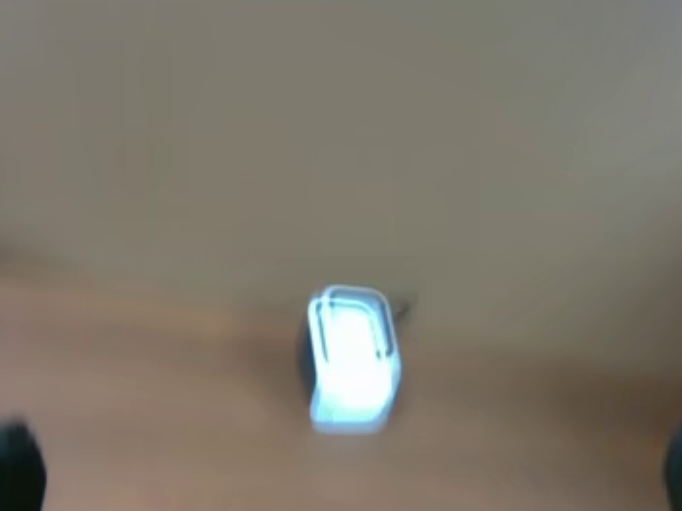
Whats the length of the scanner 17.0 centimetres or so.
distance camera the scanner Around 69.0 centimetres.
